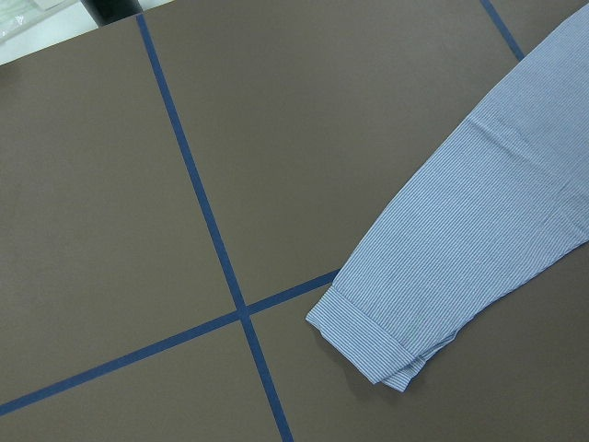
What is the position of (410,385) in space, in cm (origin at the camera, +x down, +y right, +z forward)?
(15.6, 11.2, 41.2)

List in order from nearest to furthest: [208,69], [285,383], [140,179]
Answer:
[285,383]
[140,179]
[208,69]

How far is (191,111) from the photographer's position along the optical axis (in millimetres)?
500

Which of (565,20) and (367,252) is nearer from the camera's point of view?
(367,252)

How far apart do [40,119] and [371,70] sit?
1.299ft

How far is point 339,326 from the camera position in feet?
1.401

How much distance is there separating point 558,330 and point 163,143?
459 mm

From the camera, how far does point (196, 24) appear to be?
20.93 inches

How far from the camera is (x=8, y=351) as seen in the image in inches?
17.28

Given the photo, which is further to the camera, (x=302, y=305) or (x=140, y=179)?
(x=140, y=179)

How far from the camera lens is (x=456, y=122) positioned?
1.577 feet

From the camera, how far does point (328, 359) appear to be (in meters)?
0.422

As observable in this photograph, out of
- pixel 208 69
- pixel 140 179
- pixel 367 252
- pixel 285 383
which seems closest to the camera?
pixel 285 383

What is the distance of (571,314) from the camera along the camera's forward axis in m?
0.420

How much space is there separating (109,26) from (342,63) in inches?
11.76

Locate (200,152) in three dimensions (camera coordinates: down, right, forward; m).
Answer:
(-0.081, -0.108, 0.486)

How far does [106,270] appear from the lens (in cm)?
45.6

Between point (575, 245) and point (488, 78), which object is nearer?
point (575, 245)

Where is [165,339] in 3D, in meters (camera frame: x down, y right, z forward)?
(0.118, -0.132, 0.435)

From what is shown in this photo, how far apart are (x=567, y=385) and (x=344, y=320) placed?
21.7 cm

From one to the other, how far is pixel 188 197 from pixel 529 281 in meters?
0.367

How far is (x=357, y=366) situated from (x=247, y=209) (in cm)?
19.7

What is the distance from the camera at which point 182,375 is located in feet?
1.392
